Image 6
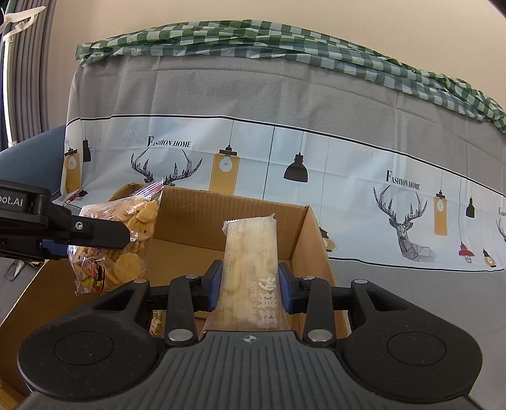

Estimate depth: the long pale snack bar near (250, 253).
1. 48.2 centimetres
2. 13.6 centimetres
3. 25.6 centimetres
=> 2. 13.6 centimetres
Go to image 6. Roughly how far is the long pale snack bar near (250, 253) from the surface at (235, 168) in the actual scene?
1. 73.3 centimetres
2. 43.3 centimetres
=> 2. 43.3 centimetres
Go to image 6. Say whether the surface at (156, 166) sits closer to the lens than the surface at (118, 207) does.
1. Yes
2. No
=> 2. No
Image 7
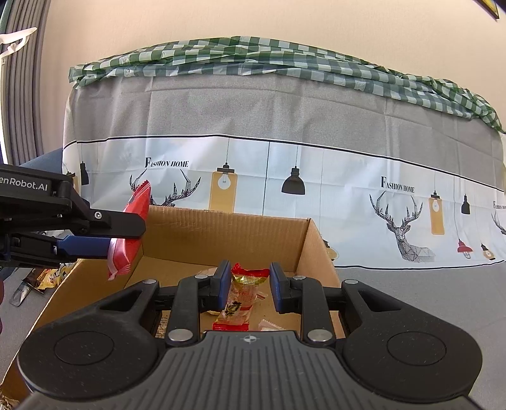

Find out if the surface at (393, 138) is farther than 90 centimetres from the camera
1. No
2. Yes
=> 1. No
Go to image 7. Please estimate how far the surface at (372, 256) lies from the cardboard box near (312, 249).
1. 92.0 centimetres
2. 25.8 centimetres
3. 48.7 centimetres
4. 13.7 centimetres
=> 2. 25.8 centimetres
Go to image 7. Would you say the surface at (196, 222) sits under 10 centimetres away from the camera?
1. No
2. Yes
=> 1. No
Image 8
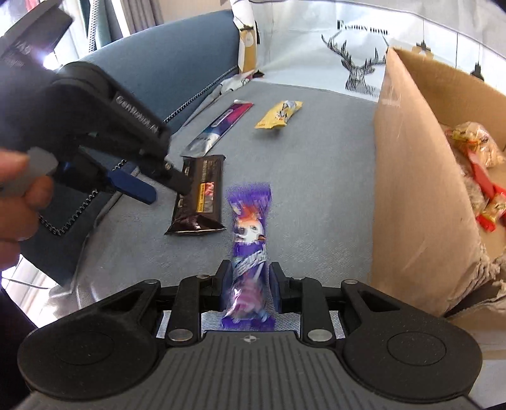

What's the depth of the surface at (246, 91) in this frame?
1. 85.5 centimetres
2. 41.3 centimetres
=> 2. 41.3 centimetres
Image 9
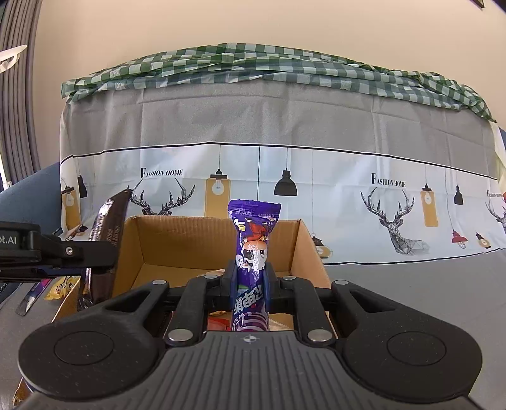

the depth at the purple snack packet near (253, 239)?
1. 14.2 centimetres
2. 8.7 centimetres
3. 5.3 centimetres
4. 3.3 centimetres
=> 1. 14.2 centimetres
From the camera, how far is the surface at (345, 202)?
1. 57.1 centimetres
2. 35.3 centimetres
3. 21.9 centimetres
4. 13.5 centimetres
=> 1. 57.1 centimetres
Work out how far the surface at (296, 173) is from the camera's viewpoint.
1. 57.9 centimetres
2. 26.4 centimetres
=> 1. 57.9 centimetres
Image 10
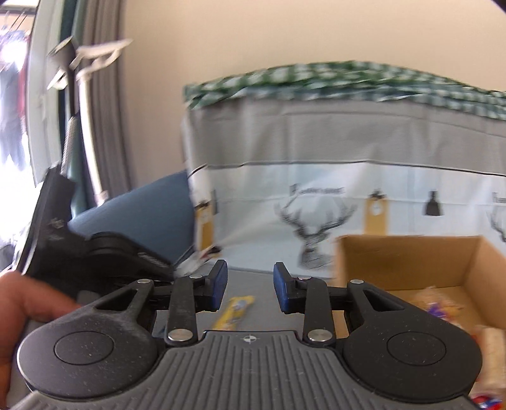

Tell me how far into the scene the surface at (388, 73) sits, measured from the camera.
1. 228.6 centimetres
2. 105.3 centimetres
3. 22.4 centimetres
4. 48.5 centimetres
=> 4. 48.5 centimetres
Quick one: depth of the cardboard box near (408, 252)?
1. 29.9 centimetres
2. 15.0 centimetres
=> 1. 29.9 centimetres
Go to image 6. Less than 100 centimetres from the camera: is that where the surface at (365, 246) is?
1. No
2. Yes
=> 2. Yes
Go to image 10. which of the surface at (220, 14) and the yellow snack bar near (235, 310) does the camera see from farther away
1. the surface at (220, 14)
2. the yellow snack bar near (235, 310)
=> 1. the surface at (220, 14)
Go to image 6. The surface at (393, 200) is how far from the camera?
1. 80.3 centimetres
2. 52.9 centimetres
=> 2. 52.9 centimetres
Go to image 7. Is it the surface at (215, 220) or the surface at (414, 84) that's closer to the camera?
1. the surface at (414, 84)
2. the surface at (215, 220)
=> 2. the surface at (215, 220)
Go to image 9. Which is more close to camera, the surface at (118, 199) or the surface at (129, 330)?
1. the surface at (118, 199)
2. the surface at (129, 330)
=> 2. the surface at (129, 330)
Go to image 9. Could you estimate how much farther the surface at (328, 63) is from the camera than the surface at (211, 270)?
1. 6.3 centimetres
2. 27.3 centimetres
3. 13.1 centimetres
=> 3. 13.1 centimetres
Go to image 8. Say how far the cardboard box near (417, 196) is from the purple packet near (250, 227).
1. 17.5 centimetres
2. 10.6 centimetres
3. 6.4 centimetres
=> 2. 10.6 centimetres
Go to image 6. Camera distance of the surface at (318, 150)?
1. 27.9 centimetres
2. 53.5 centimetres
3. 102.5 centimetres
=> 2. 53.5 centimetres
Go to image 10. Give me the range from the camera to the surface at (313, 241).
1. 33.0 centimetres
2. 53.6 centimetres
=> 2. 53.6 centimetres
